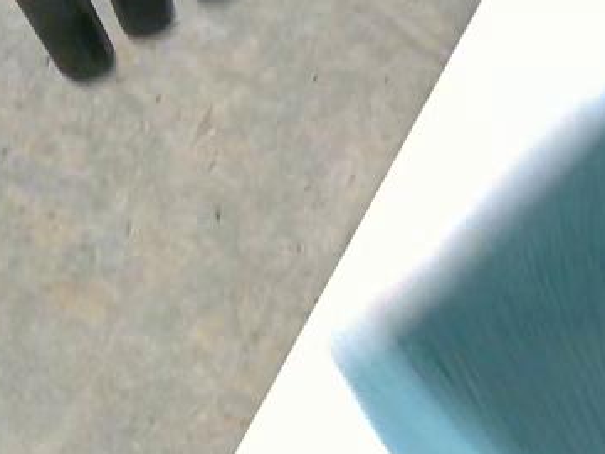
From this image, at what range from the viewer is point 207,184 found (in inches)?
19.75

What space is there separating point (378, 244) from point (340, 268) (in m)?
0.061

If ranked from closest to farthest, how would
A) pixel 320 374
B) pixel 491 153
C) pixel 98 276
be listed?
pixel 491 153 → pixel 320 374 → pixel 98 276

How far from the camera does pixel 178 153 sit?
0.497 m

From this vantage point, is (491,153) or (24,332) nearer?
(491,153)

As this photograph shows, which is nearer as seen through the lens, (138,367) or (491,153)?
(491,153)

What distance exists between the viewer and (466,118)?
1.396 ft

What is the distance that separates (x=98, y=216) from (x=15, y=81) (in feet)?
0.365

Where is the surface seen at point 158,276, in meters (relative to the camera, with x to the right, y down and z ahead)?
(-0.106, 0.037, 0.495)

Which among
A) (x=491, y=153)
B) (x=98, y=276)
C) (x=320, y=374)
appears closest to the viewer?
(x=491, y=153)

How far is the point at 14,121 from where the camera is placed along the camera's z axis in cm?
47.5

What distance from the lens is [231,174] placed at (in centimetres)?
50.5

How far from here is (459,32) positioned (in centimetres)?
54.1

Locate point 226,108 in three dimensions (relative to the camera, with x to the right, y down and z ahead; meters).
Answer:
(-0.058, -0.090, 0.504)

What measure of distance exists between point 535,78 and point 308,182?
208 mm

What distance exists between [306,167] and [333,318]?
0.124 meters

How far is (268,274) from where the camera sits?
511 millimetres

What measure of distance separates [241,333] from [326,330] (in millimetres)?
77

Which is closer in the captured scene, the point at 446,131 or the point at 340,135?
the point at 446,131

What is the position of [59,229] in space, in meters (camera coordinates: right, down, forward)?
(-0.174, 0.002, 0.481)

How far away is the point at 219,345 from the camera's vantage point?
0.504 metres

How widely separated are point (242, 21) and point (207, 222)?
0.517ft

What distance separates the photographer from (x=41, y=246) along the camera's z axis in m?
0.479
